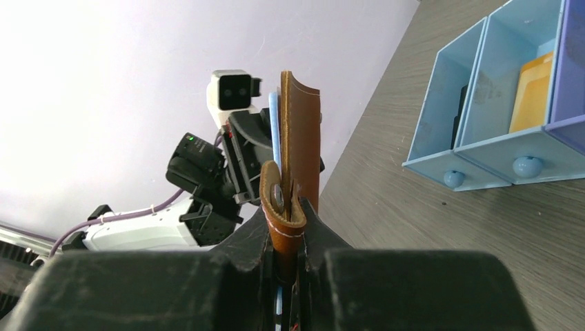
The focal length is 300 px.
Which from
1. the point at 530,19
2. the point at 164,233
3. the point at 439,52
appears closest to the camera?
the point at 530,19

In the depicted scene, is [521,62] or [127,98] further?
[127,98]

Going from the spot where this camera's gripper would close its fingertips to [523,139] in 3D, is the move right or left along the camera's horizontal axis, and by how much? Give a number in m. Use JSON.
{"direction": "right", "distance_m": 0.171}

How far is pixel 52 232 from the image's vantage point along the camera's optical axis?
30.81 inches

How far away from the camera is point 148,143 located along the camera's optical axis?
0.761m

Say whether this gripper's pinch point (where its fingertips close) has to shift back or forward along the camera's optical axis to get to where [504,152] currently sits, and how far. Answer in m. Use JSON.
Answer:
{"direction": "forward", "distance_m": 0.091}

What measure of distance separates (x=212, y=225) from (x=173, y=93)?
46.4 centimetres

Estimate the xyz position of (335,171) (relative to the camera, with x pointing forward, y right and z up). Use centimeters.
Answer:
(74.2, 10.3, -1.2)

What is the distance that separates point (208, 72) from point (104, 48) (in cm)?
24.4

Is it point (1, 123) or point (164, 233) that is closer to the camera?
point (164, 233)

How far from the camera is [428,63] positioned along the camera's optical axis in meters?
0.543

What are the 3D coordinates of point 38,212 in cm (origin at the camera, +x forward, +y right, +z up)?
(76.7, -66.4, -11.9)

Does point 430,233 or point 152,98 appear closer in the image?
point 430,233

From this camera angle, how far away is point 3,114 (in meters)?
0.707

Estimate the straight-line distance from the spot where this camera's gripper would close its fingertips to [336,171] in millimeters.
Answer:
596

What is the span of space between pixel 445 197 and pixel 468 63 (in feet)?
0.567

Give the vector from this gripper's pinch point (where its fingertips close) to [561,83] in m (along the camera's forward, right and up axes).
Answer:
(0.057, 0.190, 0.075)

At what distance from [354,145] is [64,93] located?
708mm

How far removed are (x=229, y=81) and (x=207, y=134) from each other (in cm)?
46.3

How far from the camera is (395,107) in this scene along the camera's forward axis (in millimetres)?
587

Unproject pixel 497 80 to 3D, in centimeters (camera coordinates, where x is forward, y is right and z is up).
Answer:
(29.6, 20.3, 8.6)

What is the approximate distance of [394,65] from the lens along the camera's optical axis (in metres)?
0.684

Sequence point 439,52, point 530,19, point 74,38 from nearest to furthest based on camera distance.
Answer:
point 530,19, point 439,52, point 74,38

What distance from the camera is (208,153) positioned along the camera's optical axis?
1.239 ft

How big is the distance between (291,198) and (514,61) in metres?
0.321

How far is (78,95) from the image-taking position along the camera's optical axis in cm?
71.7

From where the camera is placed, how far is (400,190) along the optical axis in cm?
45.6
